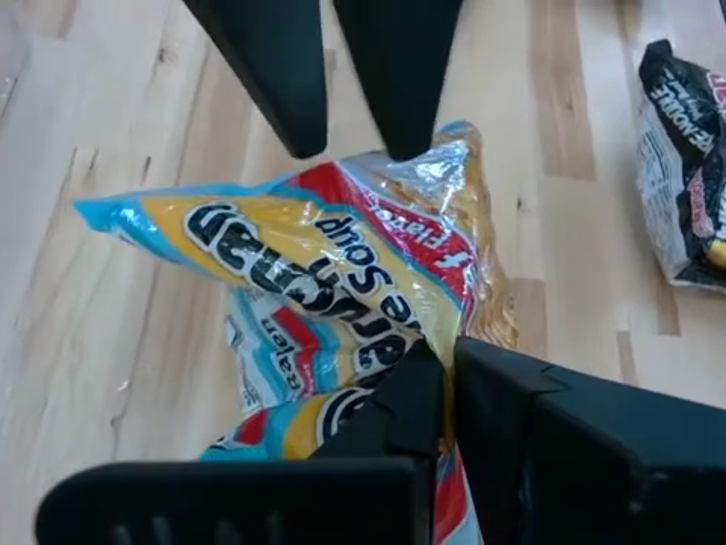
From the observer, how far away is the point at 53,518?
3.7 centimetres

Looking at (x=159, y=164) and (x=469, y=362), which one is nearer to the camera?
(x=469, y=362)

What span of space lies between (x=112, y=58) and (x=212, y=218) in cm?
24.5

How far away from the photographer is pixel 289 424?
102 mm

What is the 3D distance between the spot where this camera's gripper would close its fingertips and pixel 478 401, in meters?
0.031

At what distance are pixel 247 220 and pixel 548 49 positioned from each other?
0.331 m

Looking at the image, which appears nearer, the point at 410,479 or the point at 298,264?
the point at 410,479

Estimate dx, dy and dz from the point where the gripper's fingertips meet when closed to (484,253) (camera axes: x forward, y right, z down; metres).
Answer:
(0.012, 0.012, -0.025)

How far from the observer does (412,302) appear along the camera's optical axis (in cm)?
10.0

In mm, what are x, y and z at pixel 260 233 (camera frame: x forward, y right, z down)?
(110, -22, -8)

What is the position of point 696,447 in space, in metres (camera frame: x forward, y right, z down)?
(0.043, 0.031, 0.016)

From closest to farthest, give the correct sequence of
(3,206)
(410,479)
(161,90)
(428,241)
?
(410,479)
(428,241)
(3,206)
(161,90)

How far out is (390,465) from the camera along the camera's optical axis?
0.035 meters

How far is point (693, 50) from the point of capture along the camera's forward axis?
0.380m

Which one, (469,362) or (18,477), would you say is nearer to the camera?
(469,362)

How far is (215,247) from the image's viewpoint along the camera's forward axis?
0.363 ft

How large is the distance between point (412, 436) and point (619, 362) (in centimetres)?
25.0

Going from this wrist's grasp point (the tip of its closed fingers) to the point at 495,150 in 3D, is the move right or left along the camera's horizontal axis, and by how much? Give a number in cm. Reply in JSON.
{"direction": "right", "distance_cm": 6.8}

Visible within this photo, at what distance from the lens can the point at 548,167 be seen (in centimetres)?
31.3

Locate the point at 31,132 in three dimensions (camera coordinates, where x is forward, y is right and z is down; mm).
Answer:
(273, -177, -75)

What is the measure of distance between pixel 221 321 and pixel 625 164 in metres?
0.279

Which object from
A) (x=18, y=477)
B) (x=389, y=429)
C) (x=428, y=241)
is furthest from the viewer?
(x=18, y=477)

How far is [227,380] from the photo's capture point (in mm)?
238

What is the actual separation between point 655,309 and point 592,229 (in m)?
0.062

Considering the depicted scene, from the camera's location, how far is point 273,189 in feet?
0.396

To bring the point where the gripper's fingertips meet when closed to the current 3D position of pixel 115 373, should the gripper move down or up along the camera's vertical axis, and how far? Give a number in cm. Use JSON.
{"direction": "down", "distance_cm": 2.6}
